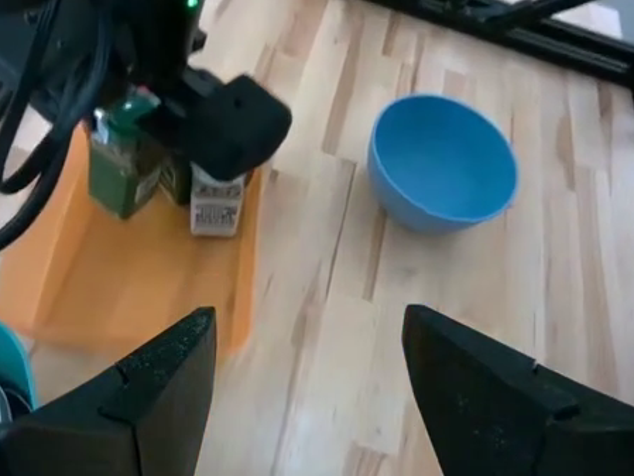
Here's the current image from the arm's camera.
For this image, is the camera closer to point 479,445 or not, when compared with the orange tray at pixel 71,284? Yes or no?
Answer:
yes
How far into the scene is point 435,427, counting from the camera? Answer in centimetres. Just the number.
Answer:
9.3
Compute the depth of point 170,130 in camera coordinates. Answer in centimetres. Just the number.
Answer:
26.0
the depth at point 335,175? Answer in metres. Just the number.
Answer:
0.501
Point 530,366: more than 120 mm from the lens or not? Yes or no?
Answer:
no
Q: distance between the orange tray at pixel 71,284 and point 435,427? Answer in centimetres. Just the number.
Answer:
36.8
